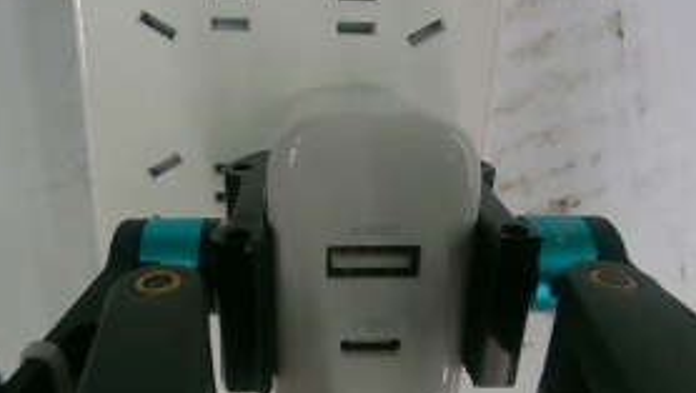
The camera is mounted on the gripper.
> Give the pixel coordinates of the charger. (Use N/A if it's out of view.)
x=369, y=291
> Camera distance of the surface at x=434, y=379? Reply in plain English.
2.9 in.
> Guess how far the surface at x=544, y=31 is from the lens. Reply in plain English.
Roughly 5.8 in.
